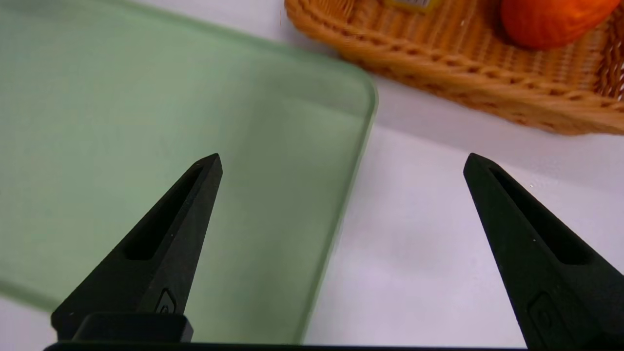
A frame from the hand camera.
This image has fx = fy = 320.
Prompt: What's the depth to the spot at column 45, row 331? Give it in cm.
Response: The distance between the lens and the spot at column 45, row 331 is 24.2 cm.

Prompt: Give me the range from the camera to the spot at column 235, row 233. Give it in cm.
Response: The spot at column 235, row 233 appears at a camera distance of 25.5 cm.

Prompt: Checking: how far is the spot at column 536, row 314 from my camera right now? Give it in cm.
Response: Along the camera's viewing axis, the spot at column 536, row 314 is 7.7 cm out.

